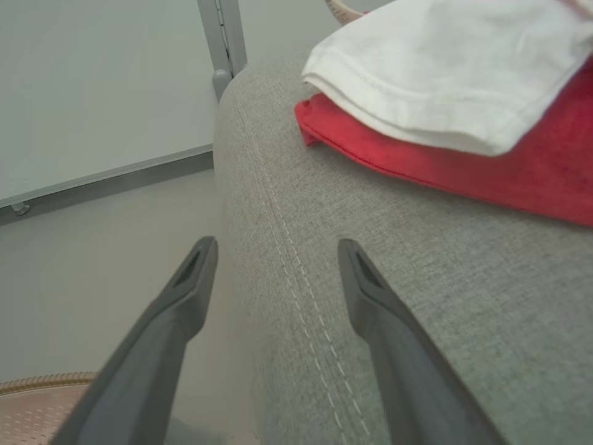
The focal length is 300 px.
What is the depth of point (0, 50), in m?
0.528
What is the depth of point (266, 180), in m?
0.193
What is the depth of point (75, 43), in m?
0.553
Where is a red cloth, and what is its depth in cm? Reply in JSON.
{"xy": [520, 161], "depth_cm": 9.9}
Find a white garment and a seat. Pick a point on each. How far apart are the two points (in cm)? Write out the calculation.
White garment: pixel (458, 81), depth ≈ 10.9 cm
Seat: pixel (426, 277), depth ≈ 10.9 cm
Difference across the image ≈ 7.3 cm
Depth difference = 10.9 - 10.9 = 0.0 cm
Distance = sqrt(difference across the image^2 + depth difference^2) = sqrt(7.3^2 + 0.0^2) = 7.3 cm
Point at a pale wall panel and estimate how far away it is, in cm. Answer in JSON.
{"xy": [25, 93], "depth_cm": 58.3}
